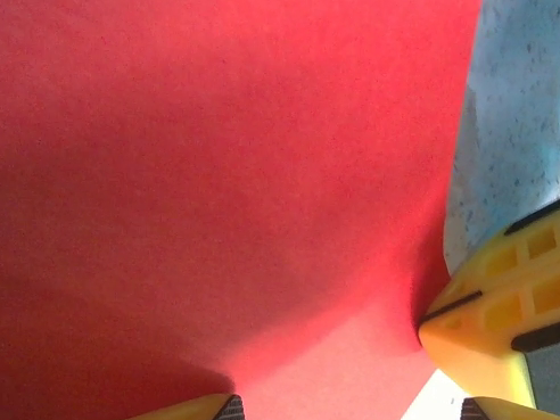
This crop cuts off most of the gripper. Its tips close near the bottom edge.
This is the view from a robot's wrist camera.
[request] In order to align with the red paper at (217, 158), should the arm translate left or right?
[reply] left
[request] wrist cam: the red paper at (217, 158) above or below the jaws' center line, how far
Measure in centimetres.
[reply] 5.4 cm up
